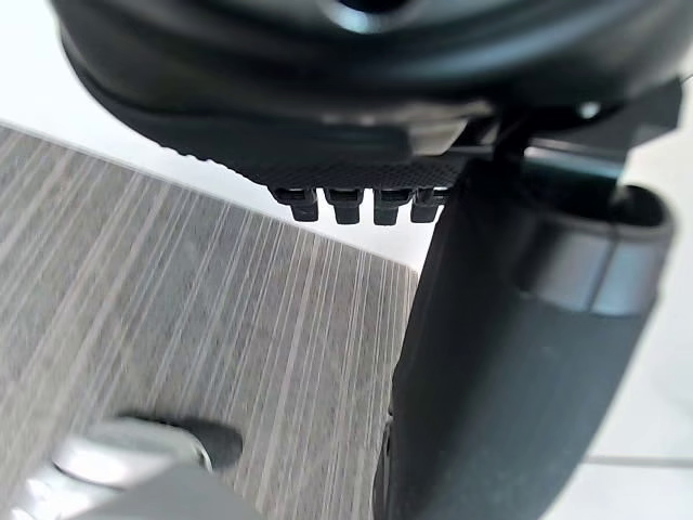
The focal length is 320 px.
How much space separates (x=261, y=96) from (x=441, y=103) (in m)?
0.025

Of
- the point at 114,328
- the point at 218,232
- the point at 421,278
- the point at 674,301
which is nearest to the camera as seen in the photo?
the point at 421,278

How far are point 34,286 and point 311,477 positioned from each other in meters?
0.533

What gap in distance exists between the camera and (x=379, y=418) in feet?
2.138

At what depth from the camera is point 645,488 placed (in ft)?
1.017

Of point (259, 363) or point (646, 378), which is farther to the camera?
point (259, 363)

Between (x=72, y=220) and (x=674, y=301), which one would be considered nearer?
(x=674, y=301)

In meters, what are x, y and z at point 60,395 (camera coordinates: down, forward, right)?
(0.171, 0.459, -0.428)

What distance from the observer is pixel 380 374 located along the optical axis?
687 millimetres

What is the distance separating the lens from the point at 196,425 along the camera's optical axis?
51.7 centimetres

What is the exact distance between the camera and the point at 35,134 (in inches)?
22.15

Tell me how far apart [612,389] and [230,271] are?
651mm

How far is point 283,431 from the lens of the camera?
1.860 feet

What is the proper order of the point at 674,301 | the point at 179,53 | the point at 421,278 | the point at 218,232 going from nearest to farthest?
the point at 179,53, the point at 421,278, the point at 674,301, the point at 218,232

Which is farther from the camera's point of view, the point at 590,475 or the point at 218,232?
the point at 218,232

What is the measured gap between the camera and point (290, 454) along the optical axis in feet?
1.837

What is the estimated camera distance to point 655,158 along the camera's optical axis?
15.39 inches

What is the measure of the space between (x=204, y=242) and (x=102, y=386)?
0.284 m

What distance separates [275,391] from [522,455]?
0.588 metres

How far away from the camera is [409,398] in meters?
0.064

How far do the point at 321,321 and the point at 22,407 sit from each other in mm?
457

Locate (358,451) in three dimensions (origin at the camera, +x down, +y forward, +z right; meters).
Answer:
(0.329, 0.611, -0.004)

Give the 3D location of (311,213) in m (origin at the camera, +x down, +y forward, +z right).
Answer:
(-0.024, 0.126, -0.019)
